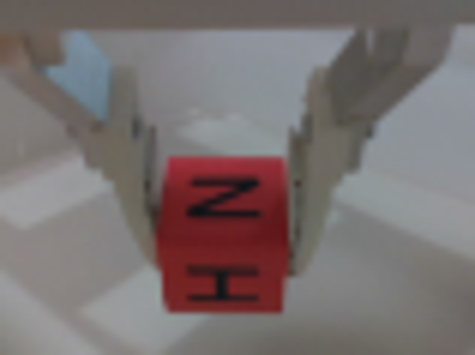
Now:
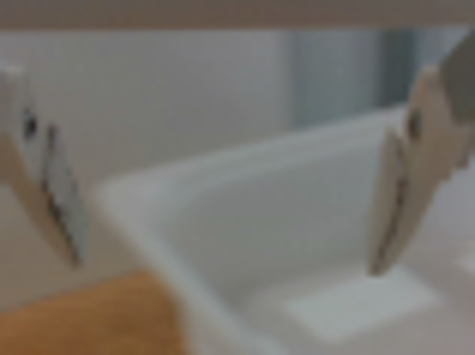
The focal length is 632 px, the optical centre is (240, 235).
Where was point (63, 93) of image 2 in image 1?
out of view
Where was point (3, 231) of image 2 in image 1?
out of view
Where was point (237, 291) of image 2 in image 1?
out of view
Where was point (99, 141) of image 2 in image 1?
out of view
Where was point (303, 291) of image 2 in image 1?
[10, 184]
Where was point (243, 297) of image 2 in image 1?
out of view
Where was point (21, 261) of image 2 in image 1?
out of view
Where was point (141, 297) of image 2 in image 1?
out of view
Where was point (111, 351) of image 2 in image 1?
out of view
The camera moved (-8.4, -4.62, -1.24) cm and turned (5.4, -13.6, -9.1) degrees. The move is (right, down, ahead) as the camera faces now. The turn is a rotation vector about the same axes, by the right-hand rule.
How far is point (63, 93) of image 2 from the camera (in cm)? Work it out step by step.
In image 1: out of view, so can't triangulate
Estimated depth ≈ 40.1 cm
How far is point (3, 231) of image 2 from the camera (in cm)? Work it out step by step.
In image 1: out of view, so can't triangulate
Estimated depth ≈ 40.8 cm
